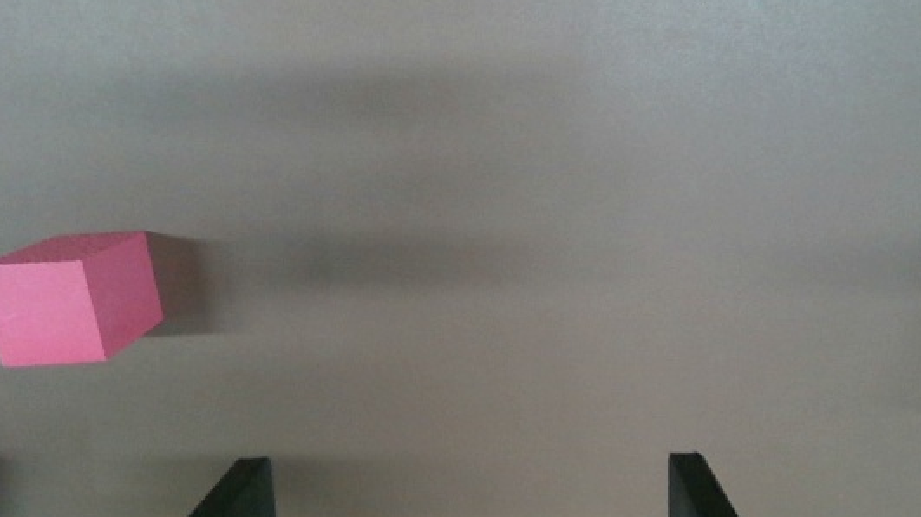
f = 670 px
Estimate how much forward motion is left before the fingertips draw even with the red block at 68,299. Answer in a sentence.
To be level with the red block at 68,299, the gripper must still advance 0.195 meters.
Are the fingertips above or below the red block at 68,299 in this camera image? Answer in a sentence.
The fingertips appear below the red block at 68,299 in the camera image.
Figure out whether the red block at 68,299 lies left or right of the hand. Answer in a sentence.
Horizontally, the red block at 68,299 is offset from the gripper to the left.
